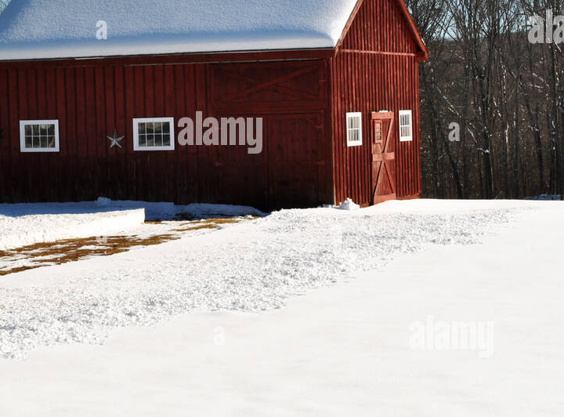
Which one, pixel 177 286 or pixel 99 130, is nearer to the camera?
pixel 177 286

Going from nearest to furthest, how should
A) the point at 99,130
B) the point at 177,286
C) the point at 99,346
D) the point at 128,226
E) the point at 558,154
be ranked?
1. the point at 99,346
2. the point at 177,286
3. the point at 128,226
4. the point at 99,130
5. the point at 558,154

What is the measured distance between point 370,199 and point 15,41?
862 centimetres

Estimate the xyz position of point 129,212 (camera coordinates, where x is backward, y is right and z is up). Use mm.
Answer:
(-18080, -2809, -82)

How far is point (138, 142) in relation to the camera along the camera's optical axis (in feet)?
68.7

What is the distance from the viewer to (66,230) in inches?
627

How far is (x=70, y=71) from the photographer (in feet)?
69.4

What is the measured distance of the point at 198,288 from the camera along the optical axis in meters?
9.83

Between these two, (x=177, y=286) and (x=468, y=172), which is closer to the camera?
(x=177, y=286)

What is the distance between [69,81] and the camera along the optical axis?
21205mm

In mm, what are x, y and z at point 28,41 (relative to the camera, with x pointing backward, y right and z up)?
(-21467, -5615, 3687)

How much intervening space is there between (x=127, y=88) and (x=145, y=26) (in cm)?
150

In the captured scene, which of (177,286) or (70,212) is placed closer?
(177,286)

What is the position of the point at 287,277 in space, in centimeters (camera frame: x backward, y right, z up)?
(-1050, 5, -72)

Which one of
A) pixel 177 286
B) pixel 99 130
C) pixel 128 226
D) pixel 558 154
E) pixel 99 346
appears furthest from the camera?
pixel 558 154

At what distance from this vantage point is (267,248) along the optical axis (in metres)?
12.9

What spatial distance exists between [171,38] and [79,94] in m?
2.40

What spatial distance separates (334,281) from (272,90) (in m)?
10.4

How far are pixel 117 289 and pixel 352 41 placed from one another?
1240cm

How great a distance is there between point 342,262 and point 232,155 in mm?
9414

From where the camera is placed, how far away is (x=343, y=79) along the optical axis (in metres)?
20.5

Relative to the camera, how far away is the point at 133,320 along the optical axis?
834 cm

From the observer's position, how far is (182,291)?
31.7ft
